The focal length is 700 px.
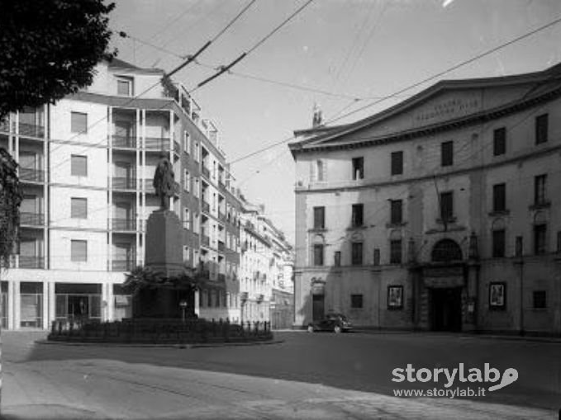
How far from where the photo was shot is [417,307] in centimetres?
4782

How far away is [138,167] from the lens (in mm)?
28045

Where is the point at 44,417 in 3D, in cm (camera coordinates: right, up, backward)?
(-300, -264, -887)

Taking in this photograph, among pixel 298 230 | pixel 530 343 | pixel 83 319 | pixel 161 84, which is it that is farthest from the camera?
pixel 298 230

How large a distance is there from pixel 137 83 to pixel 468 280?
1311 inches

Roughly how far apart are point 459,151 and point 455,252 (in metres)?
9.26

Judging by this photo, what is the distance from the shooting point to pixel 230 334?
2583 centimetres

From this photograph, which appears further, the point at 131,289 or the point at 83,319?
the point at 83,319

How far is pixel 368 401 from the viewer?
10872 mm

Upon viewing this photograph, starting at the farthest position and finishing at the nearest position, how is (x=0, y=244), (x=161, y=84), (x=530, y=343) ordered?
(x=530, y=343), (x=161, y=84), (x=0, y=244)

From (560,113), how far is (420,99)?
8.21m

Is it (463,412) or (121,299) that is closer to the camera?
(463,412)

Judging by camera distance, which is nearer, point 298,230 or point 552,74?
point 552,74

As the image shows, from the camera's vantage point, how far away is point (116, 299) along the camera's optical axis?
29.3 metres

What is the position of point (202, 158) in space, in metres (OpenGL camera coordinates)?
(-3.53, 2.34, -31.37)

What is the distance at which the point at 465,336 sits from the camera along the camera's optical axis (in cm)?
3654

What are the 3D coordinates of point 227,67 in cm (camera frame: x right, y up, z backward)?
(-93, 252, -1229)

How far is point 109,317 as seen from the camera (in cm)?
3389

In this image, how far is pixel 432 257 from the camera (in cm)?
4741

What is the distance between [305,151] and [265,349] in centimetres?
2994

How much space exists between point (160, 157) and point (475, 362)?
14809mm

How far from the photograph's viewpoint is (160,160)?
26.2 m

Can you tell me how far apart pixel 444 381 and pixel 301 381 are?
13.5 ft
